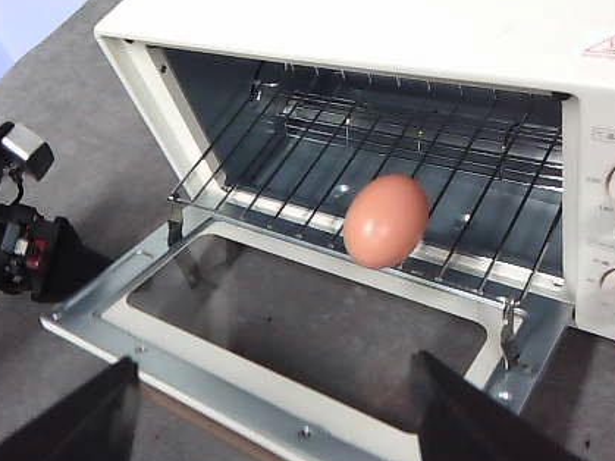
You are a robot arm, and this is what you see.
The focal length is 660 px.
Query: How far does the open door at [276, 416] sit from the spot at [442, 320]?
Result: 0.144 m
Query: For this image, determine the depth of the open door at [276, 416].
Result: 0.357 m
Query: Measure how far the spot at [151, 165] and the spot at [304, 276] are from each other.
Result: 0.227 m
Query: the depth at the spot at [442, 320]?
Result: 0.446 m
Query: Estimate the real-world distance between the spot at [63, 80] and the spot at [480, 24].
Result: 0.621 m
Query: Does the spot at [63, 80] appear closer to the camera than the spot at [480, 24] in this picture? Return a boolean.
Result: False
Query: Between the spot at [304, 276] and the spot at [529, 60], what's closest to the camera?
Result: The spot at [529, 60]
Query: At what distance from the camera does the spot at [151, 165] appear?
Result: 0.639 m
